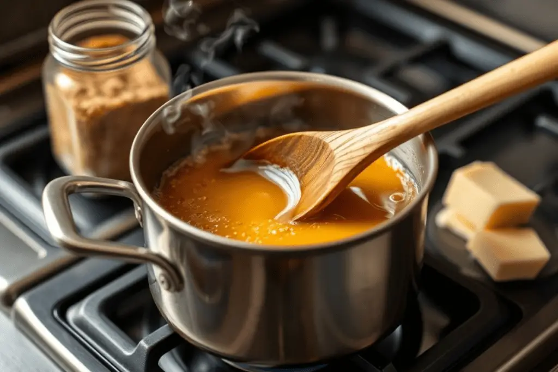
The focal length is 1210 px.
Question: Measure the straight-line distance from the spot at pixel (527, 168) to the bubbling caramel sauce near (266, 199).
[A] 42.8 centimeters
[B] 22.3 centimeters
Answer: [B]

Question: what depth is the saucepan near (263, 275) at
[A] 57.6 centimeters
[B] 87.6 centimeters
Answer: [A]

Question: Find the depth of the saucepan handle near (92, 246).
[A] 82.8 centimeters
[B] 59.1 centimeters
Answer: [B]

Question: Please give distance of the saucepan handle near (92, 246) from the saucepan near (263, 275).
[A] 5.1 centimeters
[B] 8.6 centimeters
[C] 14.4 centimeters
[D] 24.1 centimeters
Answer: [B]

